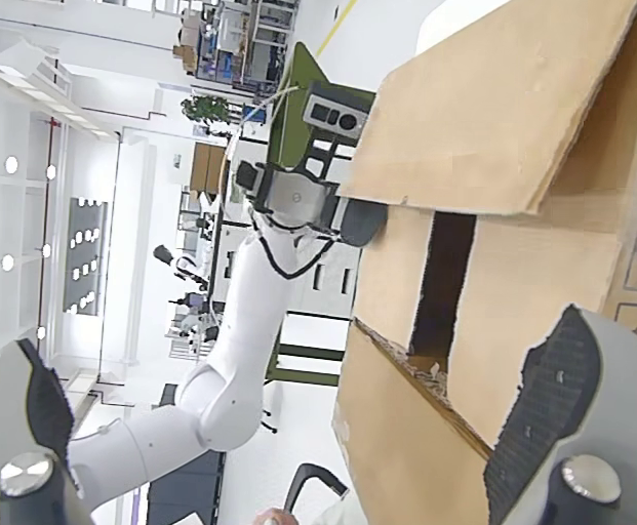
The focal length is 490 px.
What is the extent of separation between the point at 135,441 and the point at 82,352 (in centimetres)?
721.8

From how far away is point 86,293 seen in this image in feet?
22.999

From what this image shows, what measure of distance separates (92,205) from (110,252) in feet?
2.394

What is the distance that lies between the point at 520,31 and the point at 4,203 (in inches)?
291.55

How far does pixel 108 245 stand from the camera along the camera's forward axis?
22.822 ft

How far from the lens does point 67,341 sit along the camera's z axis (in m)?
6.953

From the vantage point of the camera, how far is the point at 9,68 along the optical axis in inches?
225.63

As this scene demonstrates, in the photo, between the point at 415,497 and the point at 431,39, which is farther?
the point at 431,39

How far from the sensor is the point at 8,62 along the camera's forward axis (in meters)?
5.703

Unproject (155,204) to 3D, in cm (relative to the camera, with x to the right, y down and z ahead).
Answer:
(-232.2, -79.6, 689.6)

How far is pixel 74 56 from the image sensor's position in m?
5.958

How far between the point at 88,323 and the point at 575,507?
306.02 inches

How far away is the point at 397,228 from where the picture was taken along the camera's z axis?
419 mm

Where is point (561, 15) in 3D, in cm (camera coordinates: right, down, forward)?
(10.7, -11.0, 22.7)

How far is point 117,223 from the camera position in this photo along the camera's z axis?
22.792 feet

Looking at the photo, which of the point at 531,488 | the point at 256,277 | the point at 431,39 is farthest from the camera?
the point at 431,39

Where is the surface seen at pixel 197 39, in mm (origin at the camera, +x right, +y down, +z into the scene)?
(-1435, -2571, 5866)

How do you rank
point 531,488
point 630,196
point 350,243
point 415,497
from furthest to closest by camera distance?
point 350,243 → point 415,497 → point 630,196 → point 531,488

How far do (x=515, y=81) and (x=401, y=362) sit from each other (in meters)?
0.209

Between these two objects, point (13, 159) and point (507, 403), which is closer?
point (507, 403)

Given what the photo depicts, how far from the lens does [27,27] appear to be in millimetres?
5753

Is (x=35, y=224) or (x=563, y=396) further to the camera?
(x=35, y=224)

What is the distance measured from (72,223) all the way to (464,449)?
7.717 m
